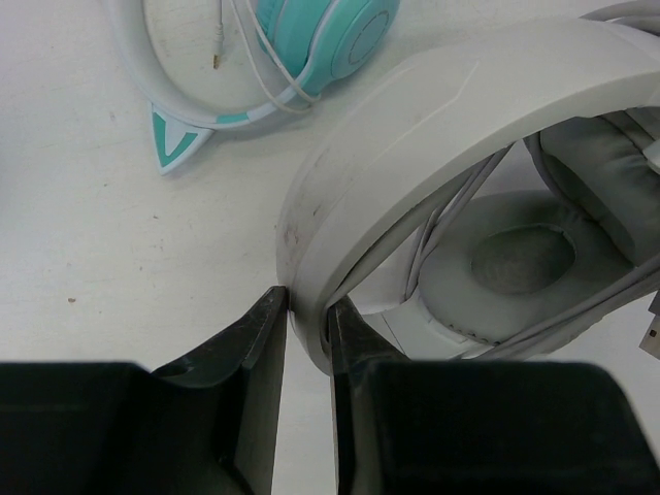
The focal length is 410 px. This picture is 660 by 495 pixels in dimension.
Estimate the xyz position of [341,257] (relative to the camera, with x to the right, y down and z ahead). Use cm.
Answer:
(0.5, 0.2, 11.3)

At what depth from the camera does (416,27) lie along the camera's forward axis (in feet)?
0.859

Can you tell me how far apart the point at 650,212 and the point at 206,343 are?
6.12 inches

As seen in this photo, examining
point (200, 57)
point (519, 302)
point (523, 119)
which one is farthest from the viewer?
point (200, 57)

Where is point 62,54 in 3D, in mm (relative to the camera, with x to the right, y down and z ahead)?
(-196, -149, 302)

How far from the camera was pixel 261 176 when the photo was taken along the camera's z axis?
293 millimetres

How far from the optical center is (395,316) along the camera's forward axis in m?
0.231

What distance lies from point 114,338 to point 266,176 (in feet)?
0.611

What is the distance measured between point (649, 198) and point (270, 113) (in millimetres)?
190

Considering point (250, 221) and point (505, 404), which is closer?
point (505, 404)

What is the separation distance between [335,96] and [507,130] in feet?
0.660

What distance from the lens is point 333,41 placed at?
8.29 inches

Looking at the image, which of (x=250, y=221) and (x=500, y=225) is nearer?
(x=500, y=225)

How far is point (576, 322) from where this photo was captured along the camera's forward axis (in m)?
0.186

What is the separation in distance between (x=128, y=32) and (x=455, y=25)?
8.51 inches

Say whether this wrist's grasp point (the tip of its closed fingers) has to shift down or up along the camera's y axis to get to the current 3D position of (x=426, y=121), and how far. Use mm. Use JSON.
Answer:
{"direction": "up", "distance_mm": 50}

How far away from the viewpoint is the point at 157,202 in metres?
0.308

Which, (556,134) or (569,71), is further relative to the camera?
(556,134)

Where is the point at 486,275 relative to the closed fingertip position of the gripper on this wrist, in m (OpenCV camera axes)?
(0.098, -0.003, 0.079)

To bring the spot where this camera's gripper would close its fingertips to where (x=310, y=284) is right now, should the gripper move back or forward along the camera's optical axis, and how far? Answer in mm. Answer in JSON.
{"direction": "back", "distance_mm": 25}

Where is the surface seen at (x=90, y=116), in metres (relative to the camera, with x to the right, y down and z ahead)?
(-0.177, -0.103, 0.306)

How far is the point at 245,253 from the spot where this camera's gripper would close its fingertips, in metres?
0.163

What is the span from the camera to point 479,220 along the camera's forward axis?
0.234 metres

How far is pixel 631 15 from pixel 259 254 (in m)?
0.242

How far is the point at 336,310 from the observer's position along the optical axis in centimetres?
11.8

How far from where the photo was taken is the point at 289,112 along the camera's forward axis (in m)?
0.265

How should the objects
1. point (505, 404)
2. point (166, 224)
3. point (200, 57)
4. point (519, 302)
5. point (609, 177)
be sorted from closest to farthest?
point (505, 404) < point (609, 177) < point (519, 302) < point (200, 57) < point (166, 224)
